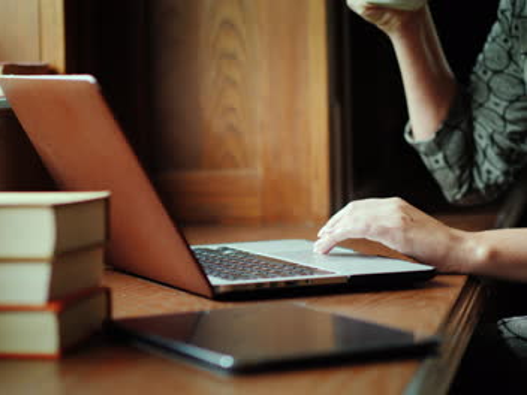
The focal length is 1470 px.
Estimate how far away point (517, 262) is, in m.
1.464
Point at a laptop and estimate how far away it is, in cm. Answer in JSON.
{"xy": [148, 222], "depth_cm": 128.0}
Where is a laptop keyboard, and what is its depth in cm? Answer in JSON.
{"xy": [247, 265], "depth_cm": 140.1}
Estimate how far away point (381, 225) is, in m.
1.465
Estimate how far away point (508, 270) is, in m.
1.465
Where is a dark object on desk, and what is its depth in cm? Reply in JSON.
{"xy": [271, 338], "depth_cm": 110.1}
